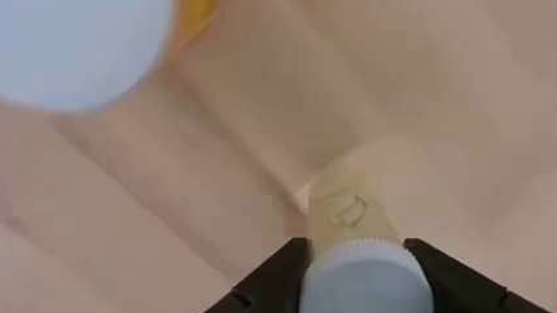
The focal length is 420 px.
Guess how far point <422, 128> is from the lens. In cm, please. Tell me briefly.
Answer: Point <422, 128> appears at a camera distance of 14.4 centimeters.
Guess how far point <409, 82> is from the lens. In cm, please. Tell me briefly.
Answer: Point <409, 82> appears at a camera distance of 13.8 centimeters.
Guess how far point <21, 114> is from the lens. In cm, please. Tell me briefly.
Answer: Point <21, 114> appears at a camera distance of 15.0 centimeters.
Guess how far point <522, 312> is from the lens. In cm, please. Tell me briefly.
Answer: Point <522, 312> appears at a camera distance of 6.1 centimeters.
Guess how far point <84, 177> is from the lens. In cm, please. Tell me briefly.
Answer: Point <84, 177> appears at a camera distance of 15.7 centimeters.
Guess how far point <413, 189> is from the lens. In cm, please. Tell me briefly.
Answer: Point <413, 189> appears at a camera distance of 15.2 centimeters.
